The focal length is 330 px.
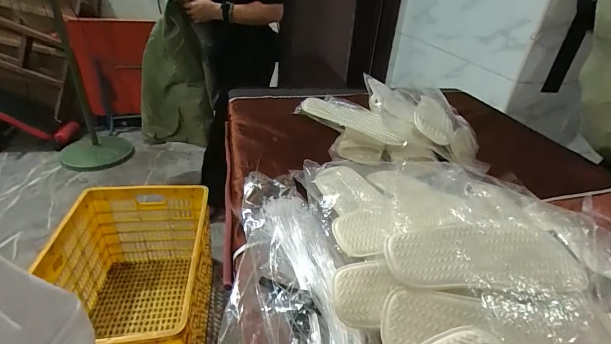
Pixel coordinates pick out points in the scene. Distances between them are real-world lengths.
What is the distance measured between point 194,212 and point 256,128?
65.5 centimetres

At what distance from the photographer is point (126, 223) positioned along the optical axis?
1437 mm

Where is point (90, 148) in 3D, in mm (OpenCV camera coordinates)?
(-1531, -166, 2366)

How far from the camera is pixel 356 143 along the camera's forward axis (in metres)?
0.843

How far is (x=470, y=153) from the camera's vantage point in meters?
0.783

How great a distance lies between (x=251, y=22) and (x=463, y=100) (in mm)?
920

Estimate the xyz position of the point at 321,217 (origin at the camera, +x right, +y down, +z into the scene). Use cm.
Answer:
(2.3, 6.6, 47.7)

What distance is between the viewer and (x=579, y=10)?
1.466m

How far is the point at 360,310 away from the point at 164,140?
1.700 m

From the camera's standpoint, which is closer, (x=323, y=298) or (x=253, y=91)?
(x=323, y=298)

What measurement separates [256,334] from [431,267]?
0.774 feet

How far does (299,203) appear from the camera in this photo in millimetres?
605

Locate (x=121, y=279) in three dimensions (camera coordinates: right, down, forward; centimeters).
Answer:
(-79.2, 46.0, 142.6)

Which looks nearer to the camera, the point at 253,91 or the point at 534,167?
the point at 534,167

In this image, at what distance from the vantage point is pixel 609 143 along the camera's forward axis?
0.988 metres

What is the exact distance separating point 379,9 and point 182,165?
1856 mm

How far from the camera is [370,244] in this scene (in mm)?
470

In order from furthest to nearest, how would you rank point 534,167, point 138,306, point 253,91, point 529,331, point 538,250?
point 138,306 → point 253,91 → point 534,167 → point 538,250 → point 529,331

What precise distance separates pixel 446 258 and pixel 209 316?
1.181 meters

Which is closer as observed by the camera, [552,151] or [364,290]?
[364,290]

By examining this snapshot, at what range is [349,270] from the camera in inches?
16.79

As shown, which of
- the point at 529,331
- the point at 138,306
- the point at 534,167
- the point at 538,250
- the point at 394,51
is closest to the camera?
the point at 529,331

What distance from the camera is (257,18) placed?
50.93 inches
